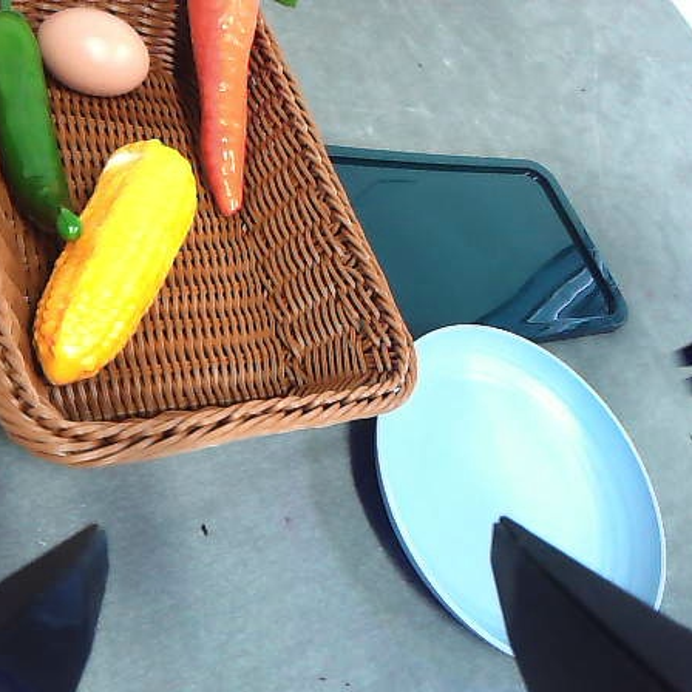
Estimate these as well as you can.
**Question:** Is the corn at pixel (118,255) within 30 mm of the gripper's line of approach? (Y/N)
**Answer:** N.

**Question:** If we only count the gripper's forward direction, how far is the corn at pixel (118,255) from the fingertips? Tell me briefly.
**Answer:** Estimated 196 mm.

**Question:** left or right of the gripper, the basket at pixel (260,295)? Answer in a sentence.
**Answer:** For the basket at pixel (260,295), it's left.

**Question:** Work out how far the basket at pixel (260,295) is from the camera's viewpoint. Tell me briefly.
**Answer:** Maybe 393 mm.

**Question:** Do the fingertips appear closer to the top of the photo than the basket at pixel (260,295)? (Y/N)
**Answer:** N.

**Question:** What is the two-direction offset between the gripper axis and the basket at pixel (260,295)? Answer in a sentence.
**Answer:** It's 24 mm left and 27 mm down.

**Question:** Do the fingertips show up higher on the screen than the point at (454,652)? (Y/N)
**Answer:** Y.

